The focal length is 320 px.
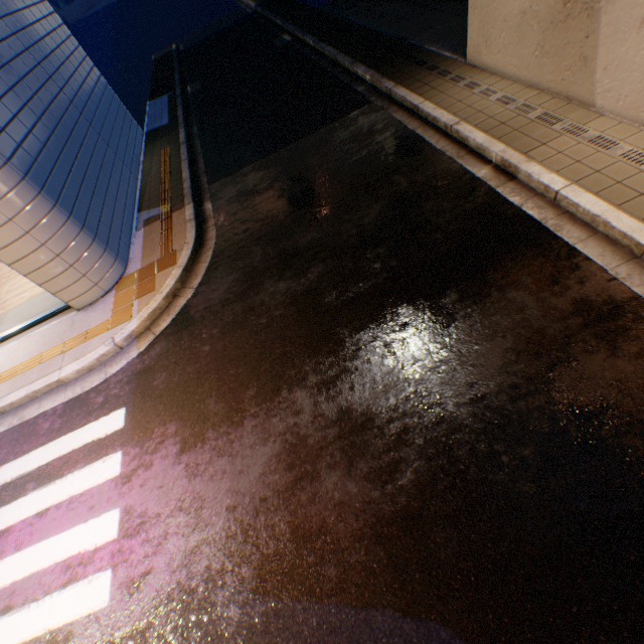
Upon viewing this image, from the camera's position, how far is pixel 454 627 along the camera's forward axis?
8.79 feet

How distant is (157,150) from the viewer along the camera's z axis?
36.1 ft

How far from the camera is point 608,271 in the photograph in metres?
3.94

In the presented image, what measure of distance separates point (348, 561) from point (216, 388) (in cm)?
283

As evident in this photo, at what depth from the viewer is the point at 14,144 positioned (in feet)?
18.2

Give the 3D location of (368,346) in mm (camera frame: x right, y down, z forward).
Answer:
(641, 338, 4414)

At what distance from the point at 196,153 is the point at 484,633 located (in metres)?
12.2

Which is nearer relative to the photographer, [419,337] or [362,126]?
[419,337]

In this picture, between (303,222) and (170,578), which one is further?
(303,222)

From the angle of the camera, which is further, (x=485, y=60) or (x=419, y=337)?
(x=485, y=60)

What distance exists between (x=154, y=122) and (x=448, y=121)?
39.6 feet

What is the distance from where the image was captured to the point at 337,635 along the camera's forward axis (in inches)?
113

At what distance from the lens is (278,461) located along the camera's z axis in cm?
392

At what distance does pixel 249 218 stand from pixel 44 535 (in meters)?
6.28

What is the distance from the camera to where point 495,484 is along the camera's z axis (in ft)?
10.3

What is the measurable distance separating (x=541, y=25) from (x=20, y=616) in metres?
11.4

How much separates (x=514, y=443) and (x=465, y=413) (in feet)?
1.72

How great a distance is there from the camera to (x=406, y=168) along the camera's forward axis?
252 inches

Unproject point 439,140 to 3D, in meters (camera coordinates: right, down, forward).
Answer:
(2.38, -3.69, 6.54)

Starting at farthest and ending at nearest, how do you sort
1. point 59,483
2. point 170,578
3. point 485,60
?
point 485,60 → point 59,483 → point 170,578

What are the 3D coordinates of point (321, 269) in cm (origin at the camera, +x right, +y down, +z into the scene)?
(-1, -91, 555)

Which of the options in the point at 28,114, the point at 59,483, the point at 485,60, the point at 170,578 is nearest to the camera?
the point at 170,578

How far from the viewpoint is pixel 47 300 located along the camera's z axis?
7.56 metres
